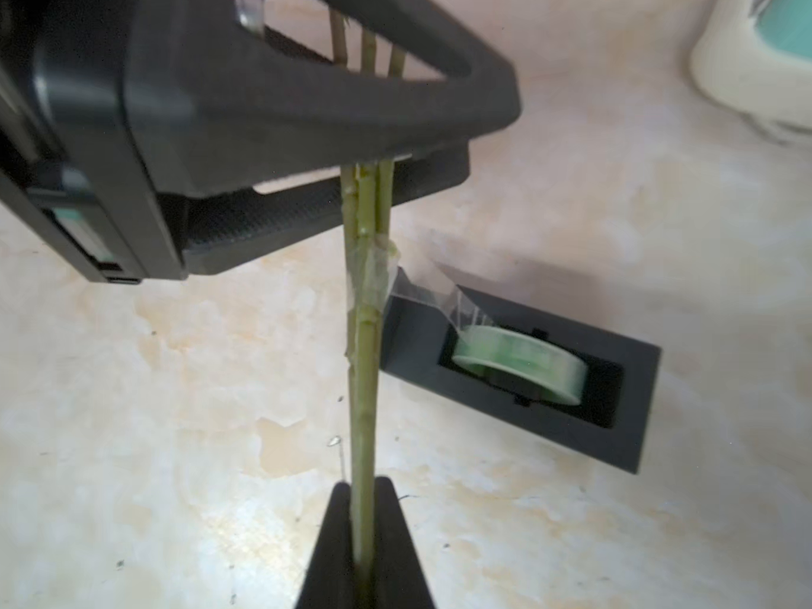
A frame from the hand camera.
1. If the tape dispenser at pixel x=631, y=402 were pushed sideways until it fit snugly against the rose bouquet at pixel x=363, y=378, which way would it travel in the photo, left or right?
left
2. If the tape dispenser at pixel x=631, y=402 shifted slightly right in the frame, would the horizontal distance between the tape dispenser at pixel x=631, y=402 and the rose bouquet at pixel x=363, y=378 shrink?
no
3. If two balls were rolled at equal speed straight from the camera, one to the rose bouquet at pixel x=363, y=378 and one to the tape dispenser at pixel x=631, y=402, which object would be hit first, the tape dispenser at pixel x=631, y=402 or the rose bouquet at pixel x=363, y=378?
the rose bouquet
